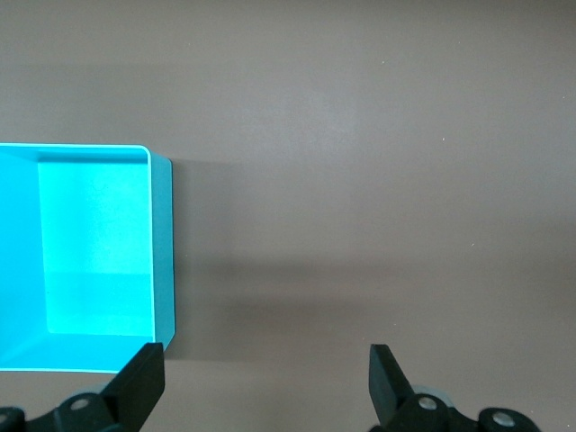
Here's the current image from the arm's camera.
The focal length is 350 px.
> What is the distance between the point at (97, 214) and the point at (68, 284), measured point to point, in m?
Approximately 0.134 m.
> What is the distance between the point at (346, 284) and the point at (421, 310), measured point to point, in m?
Approximately 0.132 m.
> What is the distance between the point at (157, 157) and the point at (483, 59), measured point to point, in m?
Approximately 0.509 m.
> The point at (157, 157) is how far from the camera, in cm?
It's roughly 48.8 cm from the lens.
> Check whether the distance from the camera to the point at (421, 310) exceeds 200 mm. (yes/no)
Yes.
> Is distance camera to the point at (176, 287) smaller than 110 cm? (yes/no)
Yes.
